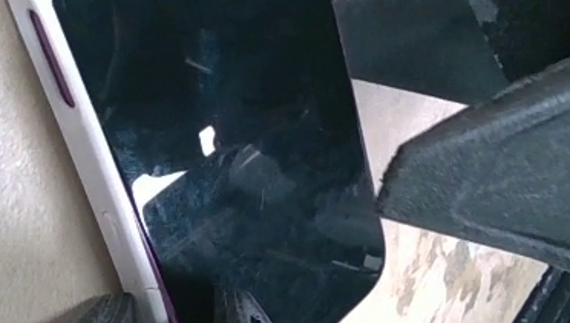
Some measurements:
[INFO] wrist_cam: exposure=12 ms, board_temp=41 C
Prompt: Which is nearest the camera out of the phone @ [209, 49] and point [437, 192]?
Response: point [437, 192]

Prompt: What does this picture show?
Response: A close-up of a device that looks like a phone, with a dark, shiny screen and a pale edge, lying on a light brown surface with black gripper parts around it.

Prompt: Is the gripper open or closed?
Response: The gripper looks open.

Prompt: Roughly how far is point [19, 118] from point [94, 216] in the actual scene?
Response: 2.8 centimetres

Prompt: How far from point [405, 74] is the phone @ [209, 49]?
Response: 7.3 centimetres

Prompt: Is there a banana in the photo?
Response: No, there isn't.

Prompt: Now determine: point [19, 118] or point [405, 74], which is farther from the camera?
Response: point [405, 74]

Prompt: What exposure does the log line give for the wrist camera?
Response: The exposure is 12 ms.

